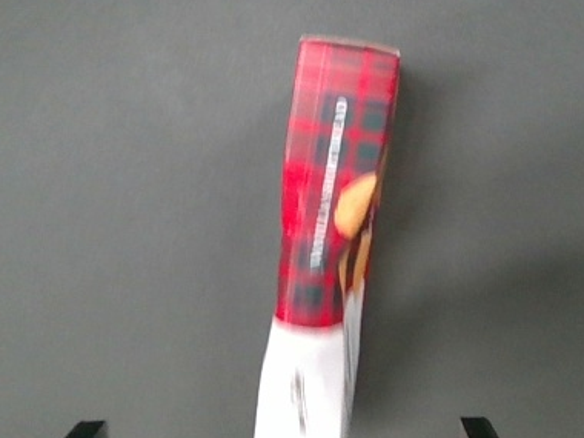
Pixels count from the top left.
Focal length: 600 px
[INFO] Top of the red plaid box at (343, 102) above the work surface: 10.8 centimeters
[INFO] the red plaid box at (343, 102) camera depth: 22.5 centimeters
